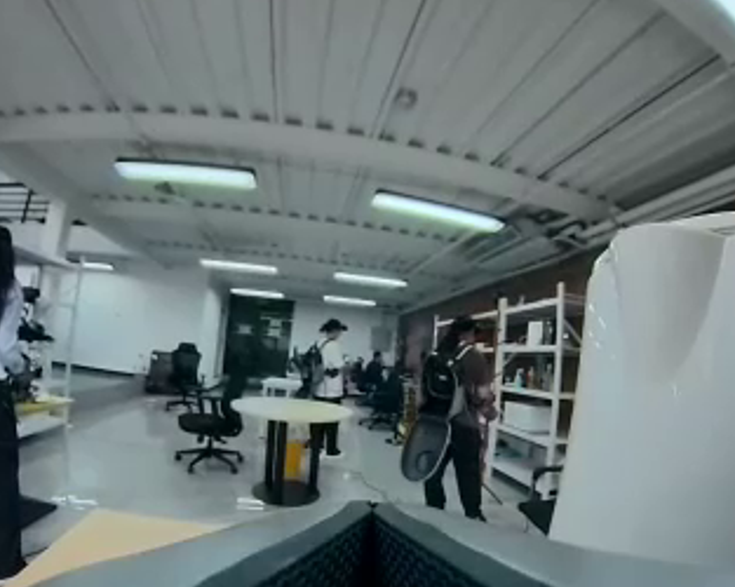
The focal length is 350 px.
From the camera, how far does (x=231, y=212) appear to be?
4308mm

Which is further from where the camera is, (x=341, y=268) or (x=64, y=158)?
(x=341, y=268)

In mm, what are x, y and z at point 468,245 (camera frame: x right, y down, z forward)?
(1336, -652, 4630)

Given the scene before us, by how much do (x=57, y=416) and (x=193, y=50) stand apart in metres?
3.805

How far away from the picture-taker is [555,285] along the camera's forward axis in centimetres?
395.5

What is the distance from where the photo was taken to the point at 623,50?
1.493 m

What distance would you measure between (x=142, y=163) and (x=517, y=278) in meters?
4.487

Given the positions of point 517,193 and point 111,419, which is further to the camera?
point 111,419

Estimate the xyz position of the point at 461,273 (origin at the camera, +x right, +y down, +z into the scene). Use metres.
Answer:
(1.500, -0.333, 5.594)

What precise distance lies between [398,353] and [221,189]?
382.8 cm

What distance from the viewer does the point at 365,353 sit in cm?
588.0

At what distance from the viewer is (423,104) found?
2273 millimetres

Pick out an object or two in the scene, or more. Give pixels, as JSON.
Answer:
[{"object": "kettle", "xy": [715, 393]}]

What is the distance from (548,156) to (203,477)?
3970mm

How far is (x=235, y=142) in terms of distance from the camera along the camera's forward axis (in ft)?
8.334

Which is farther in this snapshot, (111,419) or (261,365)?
(261,365)

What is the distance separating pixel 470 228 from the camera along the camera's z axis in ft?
13.985

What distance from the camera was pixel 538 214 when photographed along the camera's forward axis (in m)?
3.541
